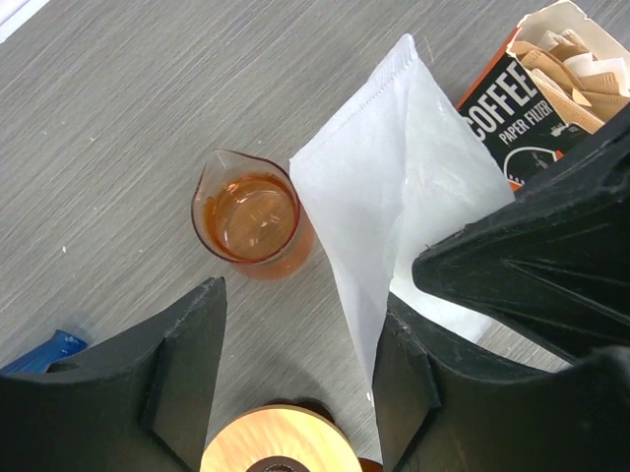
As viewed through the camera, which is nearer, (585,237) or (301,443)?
(585,237)

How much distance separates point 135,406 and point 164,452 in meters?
0.021

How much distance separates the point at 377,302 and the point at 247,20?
1.300ft

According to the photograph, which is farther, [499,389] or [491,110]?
[491,110]

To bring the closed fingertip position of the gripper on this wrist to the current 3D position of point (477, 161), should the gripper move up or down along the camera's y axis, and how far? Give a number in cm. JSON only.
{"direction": "up", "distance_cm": 4.1}

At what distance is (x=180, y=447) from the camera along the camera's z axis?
0.308 ft

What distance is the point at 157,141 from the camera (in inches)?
16.31

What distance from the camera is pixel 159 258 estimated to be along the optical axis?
0.401 metres

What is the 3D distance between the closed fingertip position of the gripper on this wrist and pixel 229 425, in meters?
0.187

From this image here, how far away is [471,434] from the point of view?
0.059m

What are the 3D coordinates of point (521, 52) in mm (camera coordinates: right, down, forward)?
(142, -127, 297)

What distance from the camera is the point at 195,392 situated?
107 millimetres

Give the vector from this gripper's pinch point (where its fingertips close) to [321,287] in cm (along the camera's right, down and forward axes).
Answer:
(1.3, 2.9, 24.9)

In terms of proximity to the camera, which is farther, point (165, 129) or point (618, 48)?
point (165, 129)

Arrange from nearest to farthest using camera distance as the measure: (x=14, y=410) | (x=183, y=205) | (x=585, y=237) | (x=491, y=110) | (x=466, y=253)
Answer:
(x=14, y=410), (x=585, y=237), (x=466, y=253), (x=491, y=110), (x=183, y=205)

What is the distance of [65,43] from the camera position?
0.426m

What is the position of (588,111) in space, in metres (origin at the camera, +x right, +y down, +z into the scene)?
(0.183, -0.083, 0.289)

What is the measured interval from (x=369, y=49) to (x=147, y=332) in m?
0.402

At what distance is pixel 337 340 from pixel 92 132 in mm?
315

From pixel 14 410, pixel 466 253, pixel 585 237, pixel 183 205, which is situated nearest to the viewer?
pixel 14 410

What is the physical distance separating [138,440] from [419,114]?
110 millimetres

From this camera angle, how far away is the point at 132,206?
40.6 centimetres

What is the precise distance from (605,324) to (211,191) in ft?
0.815

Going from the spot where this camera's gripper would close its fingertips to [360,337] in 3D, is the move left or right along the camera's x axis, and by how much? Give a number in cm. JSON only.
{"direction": "right", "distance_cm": 2.2}

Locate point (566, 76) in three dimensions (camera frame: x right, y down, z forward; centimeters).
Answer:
(16.8, -10.7, 28.9)

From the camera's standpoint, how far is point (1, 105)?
1.372 feet

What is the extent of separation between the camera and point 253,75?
0.422 metres
